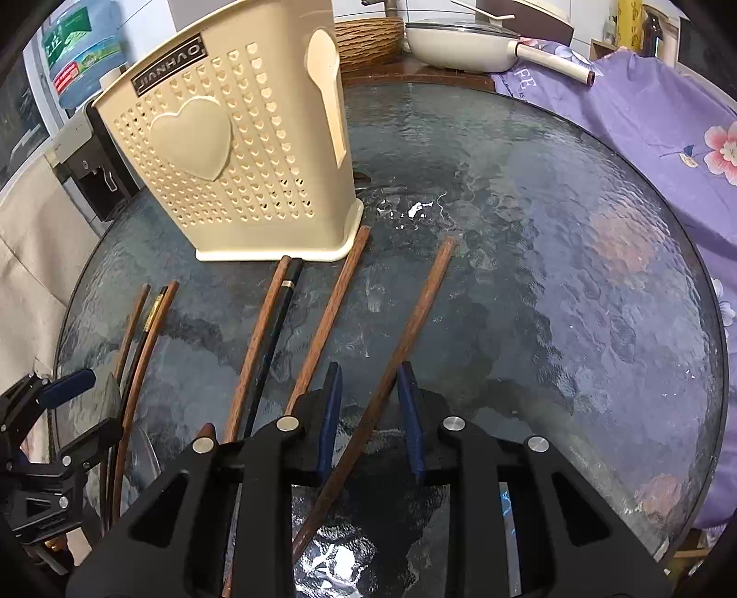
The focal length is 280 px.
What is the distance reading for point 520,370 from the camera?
124 mm

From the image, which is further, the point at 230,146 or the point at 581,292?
the point at 581,292

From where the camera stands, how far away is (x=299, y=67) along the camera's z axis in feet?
0.267

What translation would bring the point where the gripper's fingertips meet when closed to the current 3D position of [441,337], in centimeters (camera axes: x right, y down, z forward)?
(3.6, -1.6, 1.1)

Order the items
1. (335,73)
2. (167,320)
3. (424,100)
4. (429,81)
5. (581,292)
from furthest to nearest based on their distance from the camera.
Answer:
1. (429,81)
2. (424,100)
3. (167,320)
4. (581,292)
5. (335,73)

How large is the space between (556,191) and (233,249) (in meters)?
0.272

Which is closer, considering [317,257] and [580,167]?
[317,257]

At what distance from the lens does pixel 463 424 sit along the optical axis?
0.076 m

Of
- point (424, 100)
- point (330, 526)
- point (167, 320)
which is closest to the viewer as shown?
point (330, 526)

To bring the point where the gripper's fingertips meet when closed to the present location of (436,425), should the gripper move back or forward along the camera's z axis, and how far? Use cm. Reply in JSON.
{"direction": "back", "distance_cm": 5.1}

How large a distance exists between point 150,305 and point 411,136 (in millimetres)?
305

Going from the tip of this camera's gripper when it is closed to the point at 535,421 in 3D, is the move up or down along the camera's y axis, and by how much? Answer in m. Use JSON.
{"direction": "down", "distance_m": 0.023}

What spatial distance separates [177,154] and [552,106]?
2.136 ft

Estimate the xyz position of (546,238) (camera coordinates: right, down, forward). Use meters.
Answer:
(0.127, -0.042, 0.170)

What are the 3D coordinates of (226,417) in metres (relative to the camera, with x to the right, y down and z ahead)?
(-0.075, 0.064, 0.127)

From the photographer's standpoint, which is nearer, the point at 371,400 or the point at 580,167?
the point at 371,400

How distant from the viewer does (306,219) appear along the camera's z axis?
0.152 meters

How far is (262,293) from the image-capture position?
0.561 feet

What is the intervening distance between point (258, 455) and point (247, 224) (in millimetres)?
140

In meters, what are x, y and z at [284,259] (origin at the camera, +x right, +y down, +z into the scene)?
(-0.053, -0.024, 0.174)

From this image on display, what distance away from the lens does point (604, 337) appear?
0.124 m

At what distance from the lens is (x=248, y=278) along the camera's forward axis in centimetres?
18.0

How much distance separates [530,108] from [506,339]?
43.0 cm

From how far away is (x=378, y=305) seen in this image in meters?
0.156

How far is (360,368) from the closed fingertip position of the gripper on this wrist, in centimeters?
0.9

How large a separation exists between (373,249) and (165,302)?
0.159 meters

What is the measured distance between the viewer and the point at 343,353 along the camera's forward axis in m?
0.142
